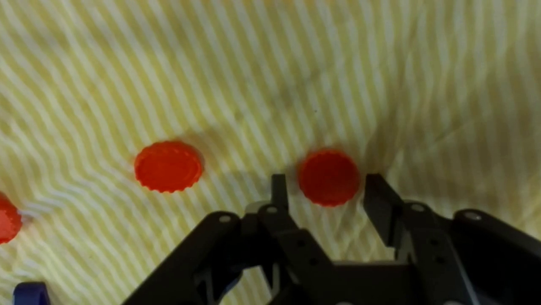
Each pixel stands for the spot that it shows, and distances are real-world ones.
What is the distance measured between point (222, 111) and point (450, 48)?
10.1cm

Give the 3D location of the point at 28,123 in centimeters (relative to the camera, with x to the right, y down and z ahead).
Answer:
(-11.2, -1.4, 14.3)

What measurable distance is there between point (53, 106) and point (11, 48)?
2.7cm

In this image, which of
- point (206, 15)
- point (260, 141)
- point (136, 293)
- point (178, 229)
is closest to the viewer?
point (136, 293)

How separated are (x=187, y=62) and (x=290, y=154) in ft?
0.208

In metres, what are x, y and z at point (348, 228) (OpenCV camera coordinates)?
(0.042, 0.040, 0.170)

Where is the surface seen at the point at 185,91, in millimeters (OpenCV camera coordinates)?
(-39, -29, 140)

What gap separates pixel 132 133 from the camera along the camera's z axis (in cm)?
14.6

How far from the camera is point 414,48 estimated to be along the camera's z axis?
13.4 centimetres

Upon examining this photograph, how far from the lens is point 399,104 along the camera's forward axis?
143 millimetres

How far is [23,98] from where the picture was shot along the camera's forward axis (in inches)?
5.48

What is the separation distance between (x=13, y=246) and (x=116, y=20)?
13.8 centimetres

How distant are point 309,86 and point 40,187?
0.464 ft

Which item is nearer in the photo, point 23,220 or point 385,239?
point 385,239

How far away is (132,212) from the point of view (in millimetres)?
165

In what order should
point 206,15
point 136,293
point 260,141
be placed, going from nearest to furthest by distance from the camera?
point 136,293 < point 206,15 < point 260,141

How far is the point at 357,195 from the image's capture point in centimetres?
16.3

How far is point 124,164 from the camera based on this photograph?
0.152 metres

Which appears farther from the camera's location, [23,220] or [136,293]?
[23,220]

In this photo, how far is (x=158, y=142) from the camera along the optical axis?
0.483 ft

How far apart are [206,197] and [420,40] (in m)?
0.124

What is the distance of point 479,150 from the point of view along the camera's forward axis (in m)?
0.135

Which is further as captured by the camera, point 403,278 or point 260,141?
point 260,141
